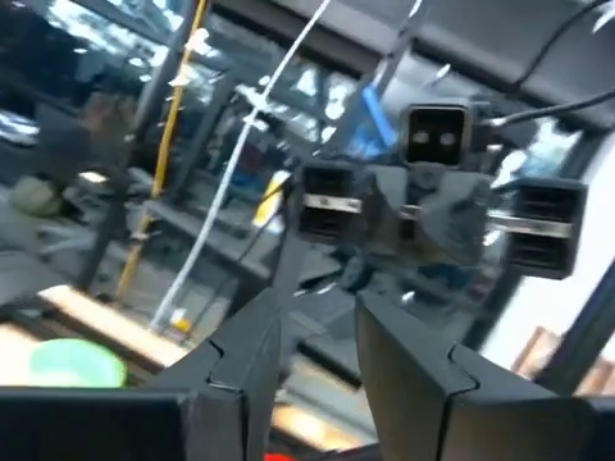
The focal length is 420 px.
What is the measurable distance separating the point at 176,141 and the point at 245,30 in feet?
3.51

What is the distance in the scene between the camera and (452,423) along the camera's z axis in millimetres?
59

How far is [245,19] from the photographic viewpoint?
328.0 cm

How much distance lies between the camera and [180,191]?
1168 millimetres

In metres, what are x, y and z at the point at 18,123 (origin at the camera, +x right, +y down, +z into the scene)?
(-1.600, -0.593, 2.171)

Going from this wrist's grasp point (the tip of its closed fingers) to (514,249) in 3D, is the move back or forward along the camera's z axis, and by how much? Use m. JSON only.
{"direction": "forward", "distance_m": 0.180}

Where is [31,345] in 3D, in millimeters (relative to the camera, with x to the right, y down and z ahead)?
(-403, 167, 570)

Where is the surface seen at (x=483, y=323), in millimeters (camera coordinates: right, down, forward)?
(1439, 765, 3499)

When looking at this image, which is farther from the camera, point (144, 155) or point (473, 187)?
point (144, 155)

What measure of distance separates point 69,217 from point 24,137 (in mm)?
1432

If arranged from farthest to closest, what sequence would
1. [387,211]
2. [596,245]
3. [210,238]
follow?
[596,245], [210,238], [387,211]

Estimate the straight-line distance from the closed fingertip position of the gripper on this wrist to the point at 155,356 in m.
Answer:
0.66

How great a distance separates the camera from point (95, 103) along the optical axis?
8.962 ft

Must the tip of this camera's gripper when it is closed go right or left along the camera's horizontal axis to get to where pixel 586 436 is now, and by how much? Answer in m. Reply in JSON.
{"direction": "right", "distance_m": 0.022}

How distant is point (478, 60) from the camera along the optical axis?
10.562 feet

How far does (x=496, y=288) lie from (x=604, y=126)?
54.87 inches

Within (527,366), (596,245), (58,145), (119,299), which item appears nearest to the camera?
(58,145)

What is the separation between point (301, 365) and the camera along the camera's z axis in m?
0.95

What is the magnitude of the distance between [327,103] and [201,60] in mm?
1095

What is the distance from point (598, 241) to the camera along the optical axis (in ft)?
9.55

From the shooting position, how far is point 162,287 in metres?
3.07

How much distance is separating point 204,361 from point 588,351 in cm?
63.3

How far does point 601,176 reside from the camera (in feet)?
9.76

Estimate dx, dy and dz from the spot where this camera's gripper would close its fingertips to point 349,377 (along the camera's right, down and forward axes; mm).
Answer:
(89, 308, 822)

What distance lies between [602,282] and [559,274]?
1.144 feet

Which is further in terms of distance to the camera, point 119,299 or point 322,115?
point 322,115

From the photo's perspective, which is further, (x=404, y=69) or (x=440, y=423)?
(x=404, y=69)
